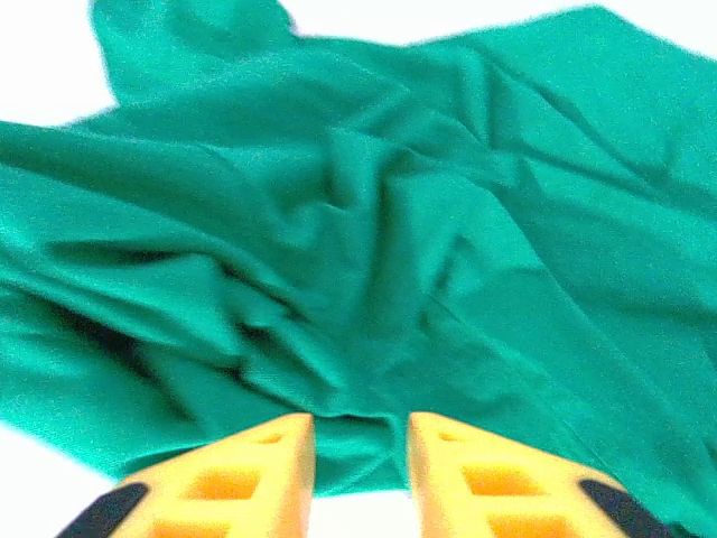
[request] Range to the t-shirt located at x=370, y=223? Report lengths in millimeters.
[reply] 177 mm
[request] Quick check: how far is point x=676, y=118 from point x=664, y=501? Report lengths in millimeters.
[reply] 174 mm
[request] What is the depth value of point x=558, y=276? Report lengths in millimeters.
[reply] 204 mm
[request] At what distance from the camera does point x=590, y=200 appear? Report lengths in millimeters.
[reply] 206 mm
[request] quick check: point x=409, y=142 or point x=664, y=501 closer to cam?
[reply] Point x=664, y=501
